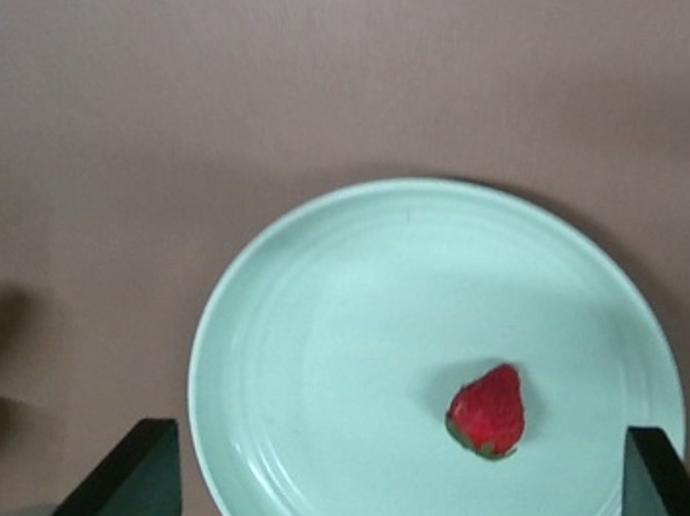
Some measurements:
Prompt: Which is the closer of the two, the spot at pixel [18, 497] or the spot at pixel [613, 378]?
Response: the spot at pixel [613, 378]

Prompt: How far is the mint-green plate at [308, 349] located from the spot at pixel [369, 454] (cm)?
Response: ~5.3 cm

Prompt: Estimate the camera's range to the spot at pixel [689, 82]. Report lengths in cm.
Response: ~26.5 cm

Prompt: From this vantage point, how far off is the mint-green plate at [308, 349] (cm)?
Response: ~33.3 cm

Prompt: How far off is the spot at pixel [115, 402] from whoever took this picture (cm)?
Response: ~37.5 cm

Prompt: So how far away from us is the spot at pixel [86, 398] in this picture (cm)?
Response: ~37.8 cm

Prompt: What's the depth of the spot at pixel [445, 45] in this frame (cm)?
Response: ~28.8 cm

